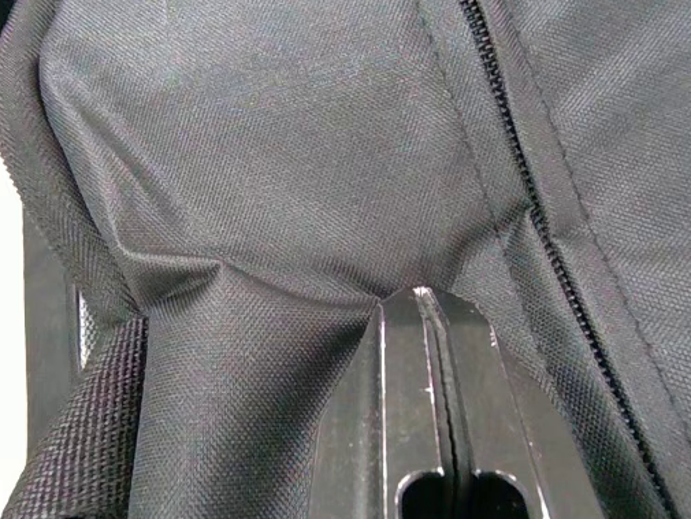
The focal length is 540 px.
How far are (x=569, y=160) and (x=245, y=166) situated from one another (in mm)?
63

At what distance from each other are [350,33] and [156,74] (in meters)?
0.042

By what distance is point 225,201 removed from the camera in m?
0.107

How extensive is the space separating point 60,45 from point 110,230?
0.047 meters

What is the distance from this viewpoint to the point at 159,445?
84 millimetres

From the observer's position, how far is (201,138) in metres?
0.111

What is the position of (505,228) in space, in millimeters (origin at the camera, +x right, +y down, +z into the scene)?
(30, -6, 99)

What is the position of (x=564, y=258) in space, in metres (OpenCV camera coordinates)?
(0.039, 0.000, 0.093)

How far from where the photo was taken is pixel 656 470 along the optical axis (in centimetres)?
7.6

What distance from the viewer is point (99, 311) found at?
4.21 inches

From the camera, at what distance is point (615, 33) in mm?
105

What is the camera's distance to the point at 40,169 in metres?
0.114

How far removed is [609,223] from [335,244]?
5.0cm

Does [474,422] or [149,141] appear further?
[149,141]

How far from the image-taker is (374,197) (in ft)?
0.343

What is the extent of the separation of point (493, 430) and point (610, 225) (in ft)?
0.168

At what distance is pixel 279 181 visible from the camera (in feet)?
0.353

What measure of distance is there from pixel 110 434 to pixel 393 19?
0.096 meters

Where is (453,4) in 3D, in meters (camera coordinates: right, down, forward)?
(0.022, -0.052, 0.109)

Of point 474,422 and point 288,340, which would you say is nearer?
point 474,422

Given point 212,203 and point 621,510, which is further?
point 212,203
